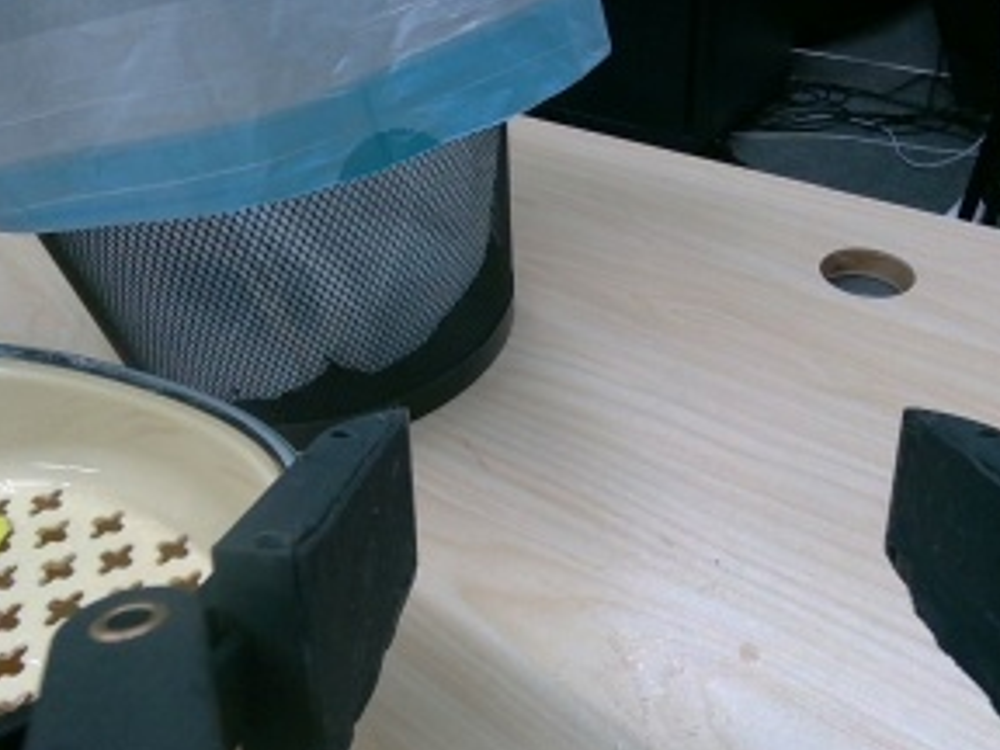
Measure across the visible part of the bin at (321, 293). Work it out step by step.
Actual size ≈ 17.4 cm
Edge pixels: (120, 352), (512, 259)
Size in pixels = √((512 - 120)² + (352 - 259)²) = 403 px
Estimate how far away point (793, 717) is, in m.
0.228
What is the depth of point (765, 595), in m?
0.259
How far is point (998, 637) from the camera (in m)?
0.079
